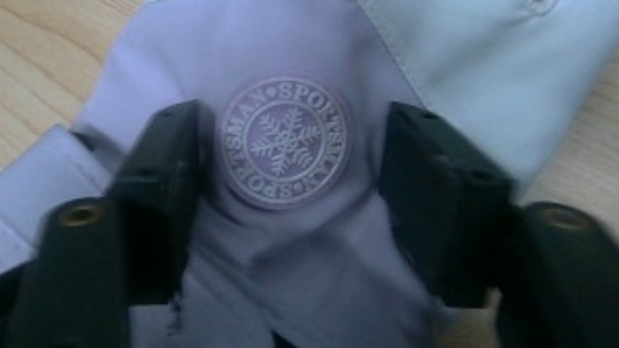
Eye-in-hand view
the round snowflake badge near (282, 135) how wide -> 2.7 cm.
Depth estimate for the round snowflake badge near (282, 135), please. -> 9.3 cm.
